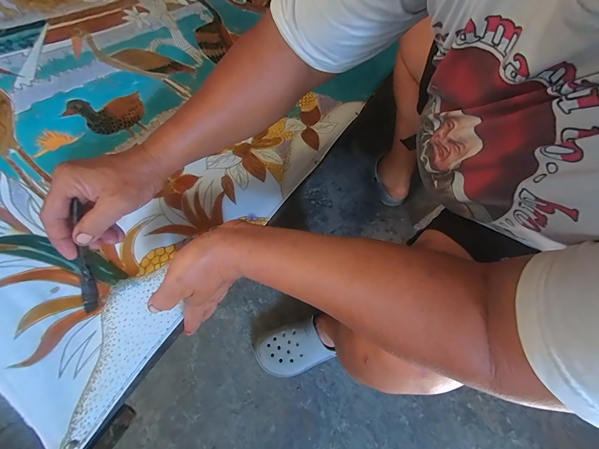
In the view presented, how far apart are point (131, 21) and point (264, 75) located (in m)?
0.431

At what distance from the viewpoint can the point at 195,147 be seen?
34.1cm

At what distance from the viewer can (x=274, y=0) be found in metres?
0.314

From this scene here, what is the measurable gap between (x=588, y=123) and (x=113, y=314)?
1.555 feet

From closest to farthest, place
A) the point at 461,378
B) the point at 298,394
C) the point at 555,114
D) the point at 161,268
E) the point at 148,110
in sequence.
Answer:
the point at 555,114 → the point at 461,378 → the point at 161,268 → the point at 148,110 → the point at 298,394

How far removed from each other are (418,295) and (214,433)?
0.663 metres

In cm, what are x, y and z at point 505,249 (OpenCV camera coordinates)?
(30.1, 3.7, 41.3)

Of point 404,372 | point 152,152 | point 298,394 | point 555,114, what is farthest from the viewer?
point 298,394

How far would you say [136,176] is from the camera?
0.307 m

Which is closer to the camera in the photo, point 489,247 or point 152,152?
point 152,152

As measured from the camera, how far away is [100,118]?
0.461 metres

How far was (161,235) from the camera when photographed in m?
0.415

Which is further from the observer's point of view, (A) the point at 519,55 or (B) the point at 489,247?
(B) the point at 489,247

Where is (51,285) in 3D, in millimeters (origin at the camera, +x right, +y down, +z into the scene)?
(-300, 74, 341)

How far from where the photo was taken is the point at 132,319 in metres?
0.352

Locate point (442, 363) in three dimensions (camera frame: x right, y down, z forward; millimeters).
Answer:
(106, 103, 211)

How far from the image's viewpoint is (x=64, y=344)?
1.050ft

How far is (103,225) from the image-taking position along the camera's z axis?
0.991ft

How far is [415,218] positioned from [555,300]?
0.760 meters

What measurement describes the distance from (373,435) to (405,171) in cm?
65.7

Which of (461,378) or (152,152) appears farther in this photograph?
(152,152)

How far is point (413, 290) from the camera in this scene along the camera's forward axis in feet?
0.721

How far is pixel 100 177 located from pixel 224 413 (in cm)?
61.6
